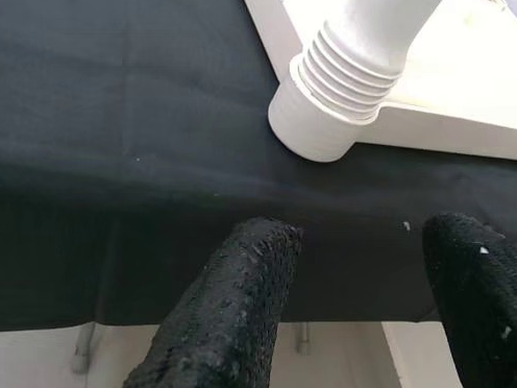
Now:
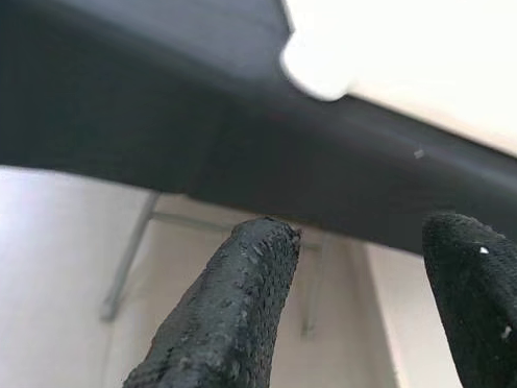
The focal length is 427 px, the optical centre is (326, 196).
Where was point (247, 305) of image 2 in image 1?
on the gripper
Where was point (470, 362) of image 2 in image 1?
on the gripper
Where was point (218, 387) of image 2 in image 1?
on the gripper
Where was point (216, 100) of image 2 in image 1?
hidden
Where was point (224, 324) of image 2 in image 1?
on the gripper
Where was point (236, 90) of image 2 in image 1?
hidden
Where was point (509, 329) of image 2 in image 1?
on the gripper
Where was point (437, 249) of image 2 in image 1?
on the gripper
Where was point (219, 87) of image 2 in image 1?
hidden
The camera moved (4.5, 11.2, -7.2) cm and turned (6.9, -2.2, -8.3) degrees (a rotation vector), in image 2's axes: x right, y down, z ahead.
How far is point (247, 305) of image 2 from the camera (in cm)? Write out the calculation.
In image 1: it moves with the camera, so can't triangulate
Estimated depth: about 6.4 cm
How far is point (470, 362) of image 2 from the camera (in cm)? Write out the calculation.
In image 1: it moves with the camera, so can't triangulate
Estimated depth: about 7.2 cm
